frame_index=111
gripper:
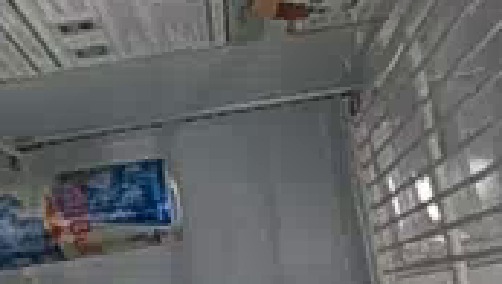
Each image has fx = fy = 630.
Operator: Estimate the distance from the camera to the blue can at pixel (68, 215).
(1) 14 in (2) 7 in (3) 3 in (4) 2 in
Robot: (1) 14 in
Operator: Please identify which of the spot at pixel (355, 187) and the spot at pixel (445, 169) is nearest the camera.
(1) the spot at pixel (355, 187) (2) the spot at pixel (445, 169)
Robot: (2) the spot at pixel (445, 169)
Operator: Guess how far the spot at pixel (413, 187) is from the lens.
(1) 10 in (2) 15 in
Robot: (2) 15 in
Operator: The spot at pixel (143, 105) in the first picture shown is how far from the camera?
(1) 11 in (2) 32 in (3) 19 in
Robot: (3) 19 in
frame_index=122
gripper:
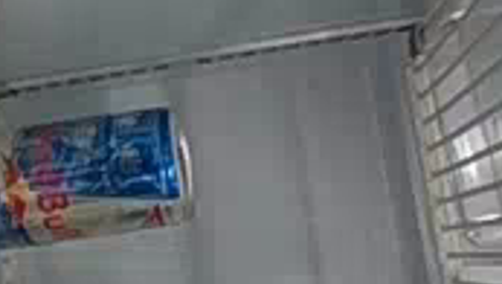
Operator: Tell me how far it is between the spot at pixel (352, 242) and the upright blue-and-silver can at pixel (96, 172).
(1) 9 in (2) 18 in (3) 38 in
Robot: (1) 9 in
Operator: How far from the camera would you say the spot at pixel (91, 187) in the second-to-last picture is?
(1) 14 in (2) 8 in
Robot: (1) 14 in
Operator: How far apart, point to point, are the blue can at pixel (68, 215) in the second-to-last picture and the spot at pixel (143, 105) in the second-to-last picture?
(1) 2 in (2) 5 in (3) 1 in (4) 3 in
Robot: (2) 5 in
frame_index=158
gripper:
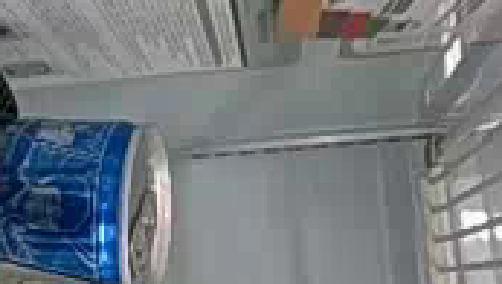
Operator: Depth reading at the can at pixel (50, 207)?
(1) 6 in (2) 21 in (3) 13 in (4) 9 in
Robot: (1) 6 in
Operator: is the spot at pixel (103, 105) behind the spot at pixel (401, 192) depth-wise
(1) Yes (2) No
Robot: (2) No
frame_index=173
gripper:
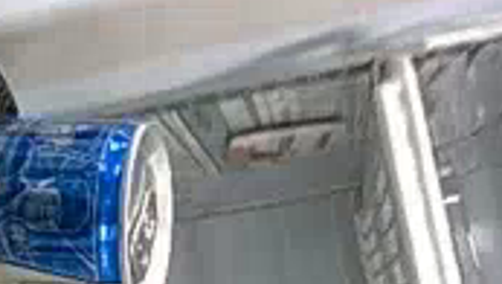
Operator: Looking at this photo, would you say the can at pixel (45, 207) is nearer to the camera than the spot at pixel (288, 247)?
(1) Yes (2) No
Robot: (1) Yes
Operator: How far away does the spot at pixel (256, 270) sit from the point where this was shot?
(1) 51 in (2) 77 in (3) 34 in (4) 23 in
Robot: (4) 23 in
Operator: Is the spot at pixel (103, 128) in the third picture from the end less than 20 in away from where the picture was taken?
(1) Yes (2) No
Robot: (1) Yes
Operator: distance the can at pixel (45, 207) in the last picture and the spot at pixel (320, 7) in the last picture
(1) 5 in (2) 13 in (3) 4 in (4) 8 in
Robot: (1) 5 in
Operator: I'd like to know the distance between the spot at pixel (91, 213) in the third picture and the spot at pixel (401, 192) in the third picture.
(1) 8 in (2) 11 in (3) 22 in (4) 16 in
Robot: (2) 11 in
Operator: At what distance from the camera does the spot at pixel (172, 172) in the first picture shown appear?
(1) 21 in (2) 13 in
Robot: (1) 21 in
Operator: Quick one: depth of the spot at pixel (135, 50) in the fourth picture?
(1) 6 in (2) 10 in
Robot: (2) 10 in
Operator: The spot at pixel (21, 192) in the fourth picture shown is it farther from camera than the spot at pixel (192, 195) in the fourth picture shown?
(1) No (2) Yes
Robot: (1) No
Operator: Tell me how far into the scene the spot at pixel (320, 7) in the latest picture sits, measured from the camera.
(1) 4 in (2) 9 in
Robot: (2) 9 in
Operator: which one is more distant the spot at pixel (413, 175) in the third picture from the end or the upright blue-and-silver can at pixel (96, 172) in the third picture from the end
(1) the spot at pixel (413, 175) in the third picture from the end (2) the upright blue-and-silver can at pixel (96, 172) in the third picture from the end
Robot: (1) the spot at pixel (413, 175) in the third picture from the end
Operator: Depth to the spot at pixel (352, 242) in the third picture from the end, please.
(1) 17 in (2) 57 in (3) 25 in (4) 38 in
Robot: (1) 17 in
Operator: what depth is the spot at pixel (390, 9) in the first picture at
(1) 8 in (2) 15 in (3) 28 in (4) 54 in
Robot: (2) 15 in
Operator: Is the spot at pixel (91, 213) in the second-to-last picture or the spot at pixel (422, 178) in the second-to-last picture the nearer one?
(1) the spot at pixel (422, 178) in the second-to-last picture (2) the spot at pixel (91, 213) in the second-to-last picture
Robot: (2) the spot at pixel (91, 213) in the second-to-last picture
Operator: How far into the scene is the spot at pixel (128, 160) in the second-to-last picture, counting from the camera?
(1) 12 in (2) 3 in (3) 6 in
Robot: (3) 6 in
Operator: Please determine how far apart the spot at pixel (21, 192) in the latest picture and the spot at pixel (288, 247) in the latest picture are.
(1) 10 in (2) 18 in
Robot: (2) 18 in
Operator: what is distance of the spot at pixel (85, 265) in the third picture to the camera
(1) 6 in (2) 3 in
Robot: (1) 6 in
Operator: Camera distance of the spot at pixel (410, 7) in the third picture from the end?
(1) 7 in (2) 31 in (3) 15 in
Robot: (3) 15 in
